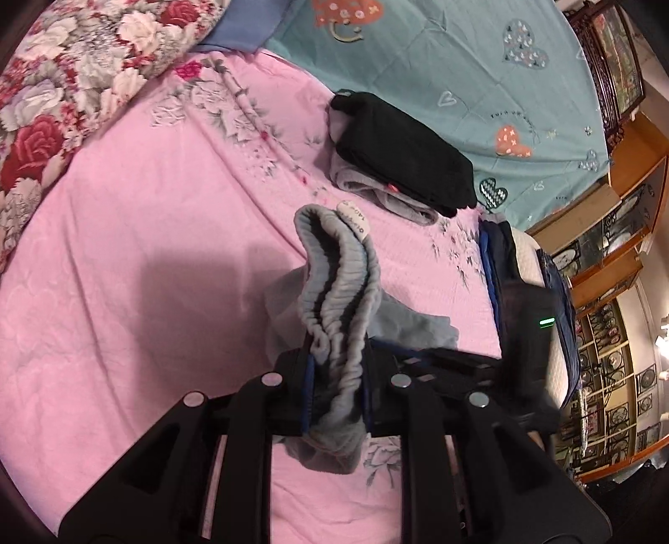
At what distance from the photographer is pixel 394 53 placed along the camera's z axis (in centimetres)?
40.2

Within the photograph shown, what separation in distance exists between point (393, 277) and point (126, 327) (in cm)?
33.2

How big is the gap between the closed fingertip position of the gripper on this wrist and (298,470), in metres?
0.147

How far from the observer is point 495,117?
50.1 centimetres

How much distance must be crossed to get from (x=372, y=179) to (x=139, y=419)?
14.67 inches

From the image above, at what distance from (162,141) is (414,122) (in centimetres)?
40.0

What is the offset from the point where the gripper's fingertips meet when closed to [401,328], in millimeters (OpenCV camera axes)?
(89, 46, 191)

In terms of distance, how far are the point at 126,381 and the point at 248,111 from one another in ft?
1.176

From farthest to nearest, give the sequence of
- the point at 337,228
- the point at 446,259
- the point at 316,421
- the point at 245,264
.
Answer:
1. the point at 446,259
2. the point at 245,264
3. the point at 337,228
4. the point at 316,421

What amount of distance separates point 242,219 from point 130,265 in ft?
0.419

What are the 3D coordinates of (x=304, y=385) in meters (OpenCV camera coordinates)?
(-0.010, 0.039, 0.078)

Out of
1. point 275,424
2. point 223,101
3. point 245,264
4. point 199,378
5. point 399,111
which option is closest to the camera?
point 275,424

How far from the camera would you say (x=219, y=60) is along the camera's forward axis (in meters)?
0.301

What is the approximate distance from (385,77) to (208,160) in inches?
17.91

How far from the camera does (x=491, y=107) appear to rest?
480 mm

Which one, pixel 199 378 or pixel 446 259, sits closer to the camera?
pixel 199 378

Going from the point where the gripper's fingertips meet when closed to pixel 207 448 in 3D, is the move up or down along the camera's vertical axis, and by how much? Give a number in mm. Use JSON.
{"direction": "down", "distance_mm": 18}

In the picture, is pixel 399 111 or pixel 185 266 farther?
pixel 399 111

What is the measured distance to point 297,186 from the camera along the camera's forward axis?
12.76 inches

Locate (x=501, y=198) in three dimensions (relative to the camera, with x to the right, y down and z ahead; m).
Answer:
(0.626, -0.253, 0.785)

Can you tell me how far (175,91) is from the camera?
0.247 meters

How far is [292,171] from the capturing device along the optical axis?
1.060 ft

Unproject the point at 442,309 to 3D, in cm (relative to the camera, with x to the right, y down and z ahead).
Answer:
(18.8, 7.3, 41.2)

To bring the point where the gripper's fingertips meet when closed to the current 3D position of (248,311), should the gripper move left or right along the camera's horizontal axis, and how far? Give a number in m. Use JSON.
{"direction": "left", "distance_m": 0.077}

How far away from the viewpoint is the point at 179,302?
0.187 m

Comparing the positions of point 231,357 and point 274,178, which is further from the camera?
point 274,178

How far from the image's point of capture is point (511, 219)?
841 mm
